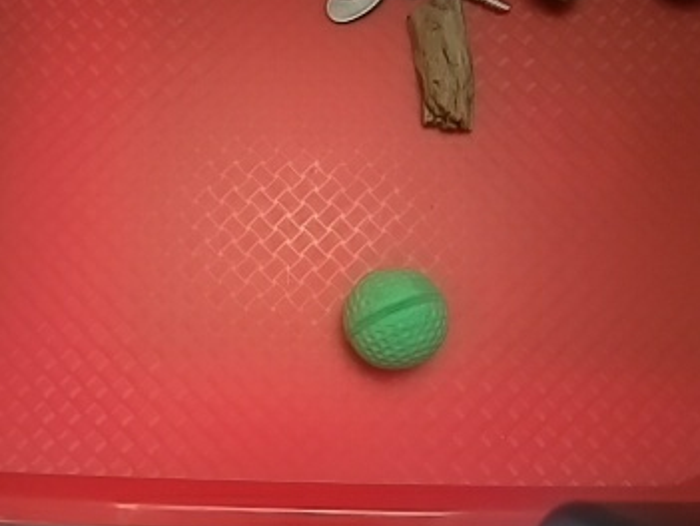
Input: How far from the camera would you say the spot at pixel (x=100, y=451) is?
Output: 268 mm.
Input: Less than 100 mm from the camera: is that where the tray at (x=90, y=240) is? Answer yes or no.
Output: No.
Input: farther from camera: the spot at pixel (x=138, y=128) or the spot at pixel (x=128, y=523)?
Output: The spot at pixel (x=138, y=128).
Input: So how far away from us is the spot at pixel (x=306, y=423) in this picture?
Output: 281 mm.
Input: The spot at pixel (x=577, y=224) is how far from the camera?
Output: 312 mm.
Input: Tell me how far into the scene the spot at pixel (x=623, y=403) sits, measured from the camera.
Output: 300 mm.
